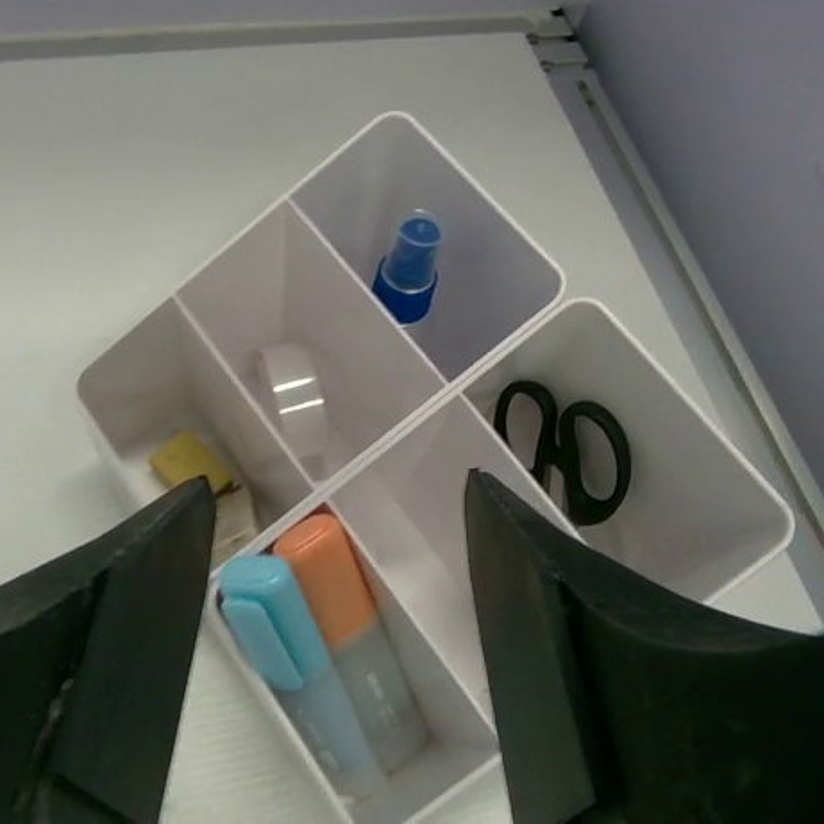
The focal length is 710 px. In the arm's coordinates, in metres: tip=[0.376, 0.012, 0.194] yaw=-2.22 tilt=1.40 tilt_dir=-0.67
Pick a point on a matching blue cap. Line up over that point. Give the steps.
Matching blue cap: pixel (265, 610)
Where the gripper would land: (319, 597)
Gap right in the picture ≈ -0.016 m
Gap up in the picture ≈ -0.008 m
Picture right, in the arm's axes = (cos(yaw), sin(yaw)) = (cos(-2.22), sin(-2.22)) = (-0.605, -0.797)
Picture up, in the arm's axes = (-sin(yaw), cos(yaw)) = (0.797, -0.605)
Move = gap right · picture right + gap up · picture up = -0.016 · (-0.605, -0.797) + (-0.008) · (0.797, -0.605) = (0.003, 0.018) m
New position = tip + move = (0.376, 0.012) + (0.003, 0.018) = (0.379, 0.030) m
Distance to move = √(0.003² + 0.018²) = 0.018 m
Lined up to begin with (within 0.02 m)? 0.018 < 0.02, so yes
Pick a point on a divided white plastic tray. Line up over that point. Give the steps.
Divided white plastic tray: pixel (408, 394)
Where the gripper would land: (319, 597)
Gap right in the picture ≈ 0.029 m
Gap up in the picture ≈ 0.069 m
Picture right, in the arm's axes = (cos(yaw), sin(yaw)) = (cos(-2.22), sin(-2.22)) = (-0.605, -0.797)
Picture up, in the arm's axes = (-sin(yaw), cos(yaw)) = (0.797, -0.605)
Move = gap right · picture right + gap up · picture up = 0.029 · (-0.605, -0.797) + 0.069 · (0.797, -0.605) = (0.037, -0.065) m
New position = tip + move = (0.376, 0.012) + (0.037, -0.065) = (0.413, -0.053) m
Distance to move = √(0.037² + (-0.065)²) = 0.075 m
Lined up to begin with (within 0.02 m)? 0.075 ≥ 0.02, so no
